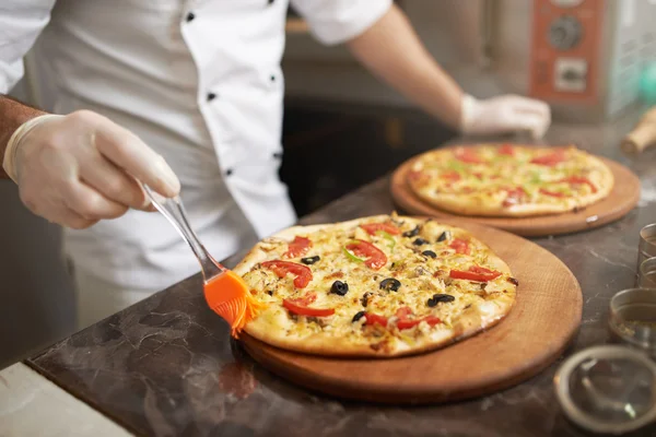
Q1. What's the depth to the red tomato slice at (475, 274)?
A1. I'd say 1.025 m.

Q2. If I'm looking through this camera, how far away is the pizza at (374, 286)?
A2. It's 1.031 m away.

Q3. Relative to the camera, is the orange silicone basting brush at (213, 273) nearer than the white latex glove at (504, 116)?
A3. Yes

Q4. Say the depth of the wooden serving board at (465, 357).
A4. Roughly 0.911 m.

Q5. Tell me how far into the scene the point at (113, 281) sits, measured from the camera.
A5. 1.339 m.

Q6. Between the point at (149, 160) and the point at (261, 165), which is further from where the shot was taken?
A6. The more distant is the point at (261, 165).

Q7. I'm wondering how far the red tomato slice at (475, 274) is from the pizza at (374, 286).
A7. They're about 0.108 m apart.

